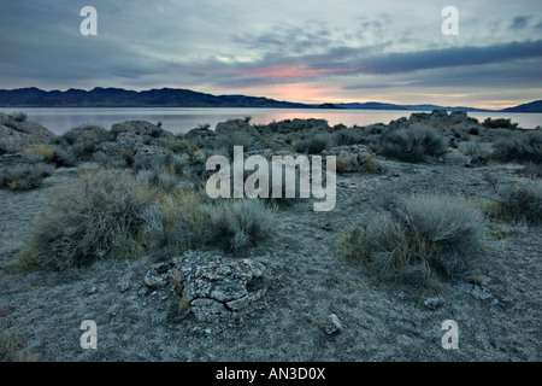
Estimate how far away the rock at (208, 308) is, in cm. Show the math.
Endpoints: (189, 307), (231, 312)
Physical size ≈ 38.0 cm
Size in pixels = √((231 − 189)² + (312 − 307)²) = 42 px
Focal length ≈ 290 px
Distance from the camera = focal length × physical size / size in pixels = 290 × 38.0 / 42 = 262.4 cm
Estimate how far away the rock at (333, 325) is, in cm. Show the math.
Endpoints: (333, 313), (333, 335)
Physical size ≈ 18.7 cm
Size in pixels = 335 − 313 = 22 px
Distance from the camera = focal length × physical size / size in pixels = 290 × 18.7 / 22 = 246.5 cm
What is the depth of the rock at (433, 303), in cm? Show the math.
Endpoints: (423, 305), (444, 301)
Physical size ≈ 19.8 cm
Size in pixels = √((444 − 423)² + (305 − 301)²) = 21 px
Distance from the camera = focal length × physical size / size in pixels = 290 × 19.8 / 21 = 273.4 cm
